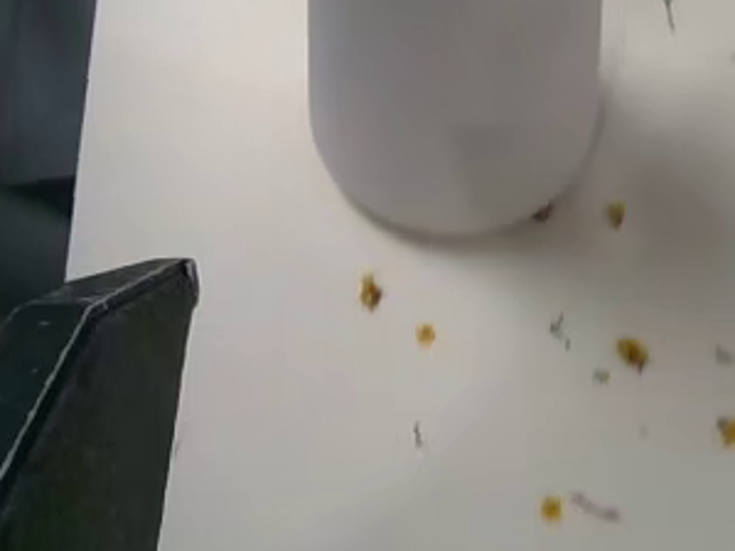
Q: From where this photo was taken, how far away is the point at (416, 89)?
[a] 21.3 cm
[b] 36.1 cm
A: a
Q: Tell me by how much the point at (687, 173) is farther from the camera than the point at (549, 114).
[a] 4.2 cm
[b] 12.6 cm
[c] 7.3 cm
[d] 21.8 cm
A: a
Q: I need to know if the point at (372, 434) is closer than 10 cm to the camera.
[a] Yes
[b] No
A: b
